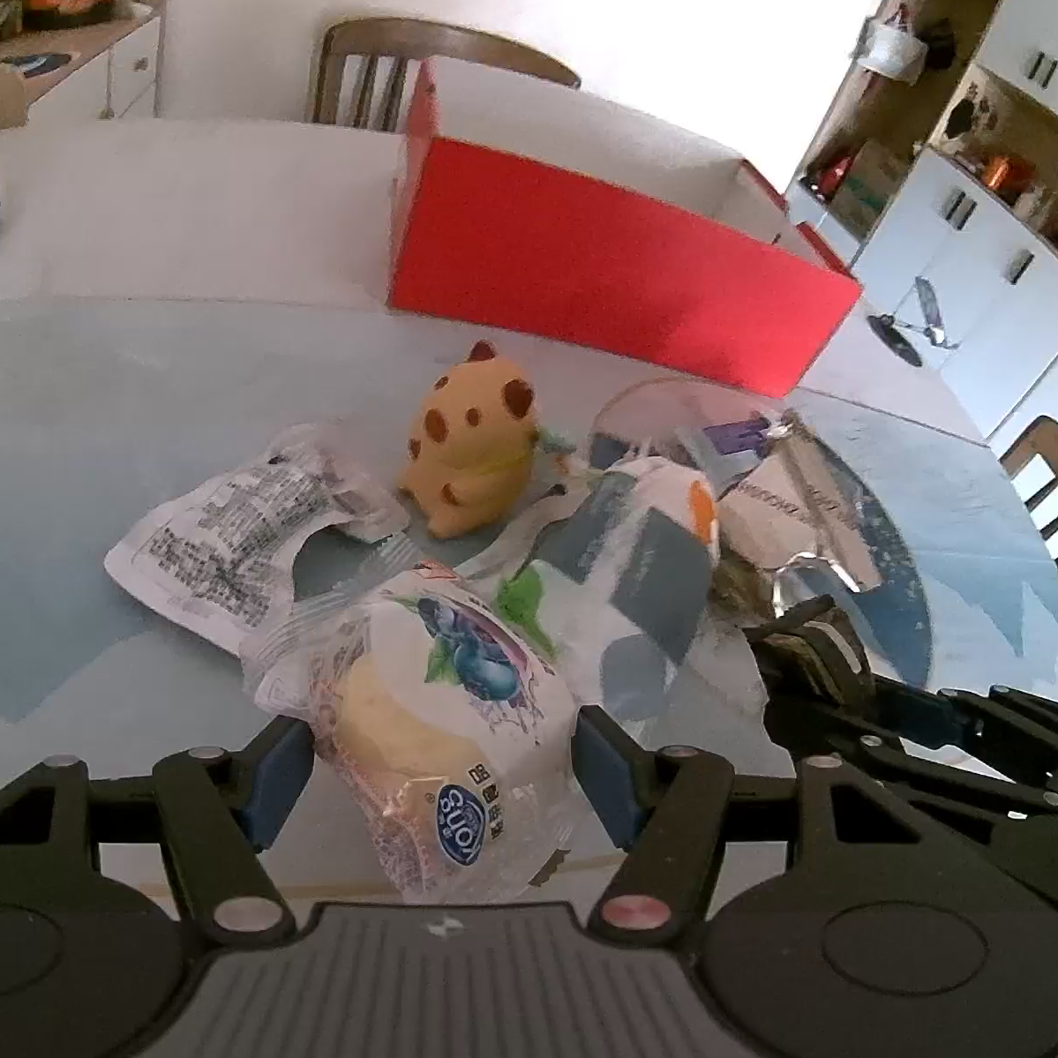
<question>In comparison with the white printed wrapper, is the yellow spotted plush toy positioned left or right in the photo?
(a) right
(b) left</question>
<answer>(a)</answer>
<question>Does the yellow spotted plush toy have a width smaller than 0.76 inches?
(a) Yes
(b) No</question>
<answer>(b)</answer>
